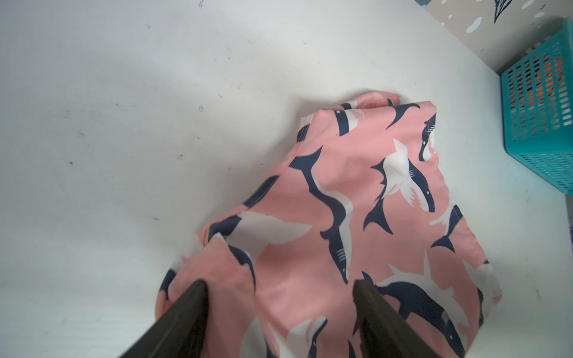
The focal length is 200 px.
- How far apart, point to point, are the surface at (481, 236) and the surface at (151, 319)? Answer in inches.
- Around 18.6 in.
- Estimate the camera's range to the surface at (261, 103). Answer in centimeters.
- Around 21.4 cm.
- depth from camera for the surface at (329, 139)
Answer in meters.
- Around 0.215 m.
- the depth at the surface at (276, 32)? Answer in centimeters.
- Around 23.6 cm.
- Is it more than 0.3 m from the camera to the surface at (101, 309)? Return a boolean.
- False
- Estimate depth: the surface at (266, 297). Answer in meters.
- Around 0.159 m.
